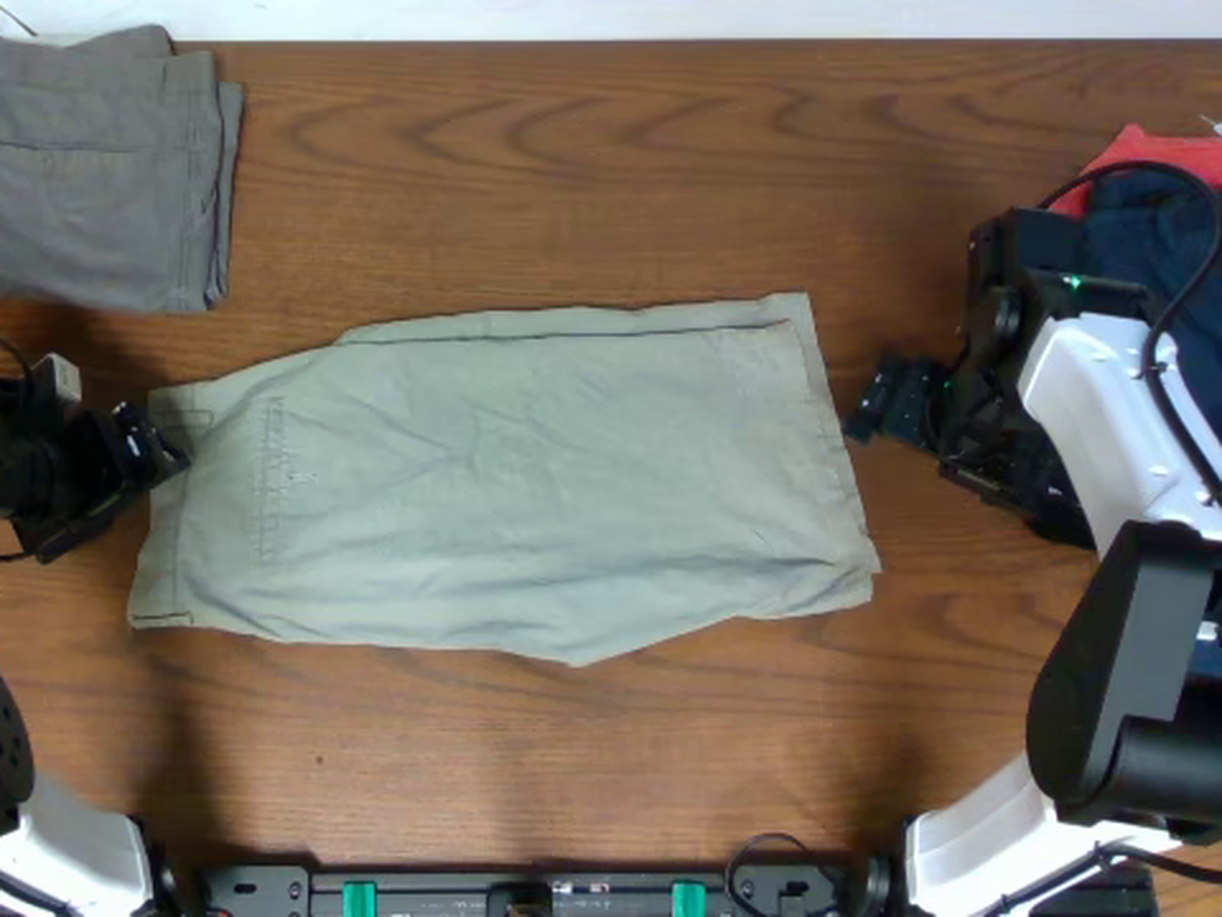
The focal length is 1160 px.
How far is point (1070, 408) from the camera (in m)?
0.576
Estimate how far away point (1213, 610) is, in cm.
48.1
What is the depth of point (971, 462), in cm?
78.3
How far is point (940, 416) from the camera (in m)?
0.768
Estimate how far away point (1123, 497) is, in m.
0.507
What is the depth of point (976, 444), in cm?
75.4
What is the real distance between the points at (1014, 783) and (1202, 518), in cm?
17.1
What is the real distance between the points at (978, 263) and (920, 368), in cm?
9.8
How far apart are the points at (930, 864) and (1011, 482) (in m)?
0.266
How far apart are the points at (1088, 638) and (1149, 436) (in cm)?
10.5
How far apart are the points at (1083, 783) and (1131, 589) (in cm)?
8.2
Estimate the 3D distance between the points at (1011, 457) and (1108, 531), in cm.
28.0
